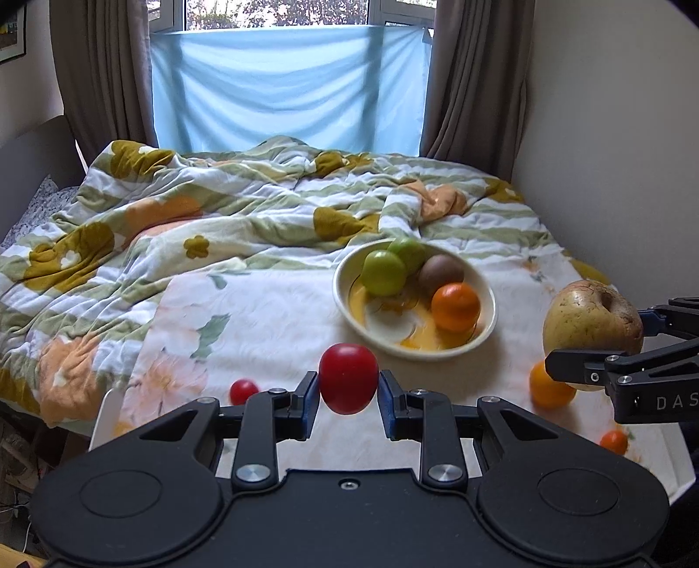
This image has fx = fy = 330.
The z-distance from the camera to the point at (321, 123) is 132.7 centimeters.
The z-distance from the camera to the point at (494, 153) is 129.8 centimeters.
The z-distance from the camera to the point at (602, 277) is 59.5 centimeters.
The z-distance from the camera to the point at (141, 222) is 73.8 centimeters.
The z-distance from the camera to the point at (479, 241) is 84.0 centimeters.
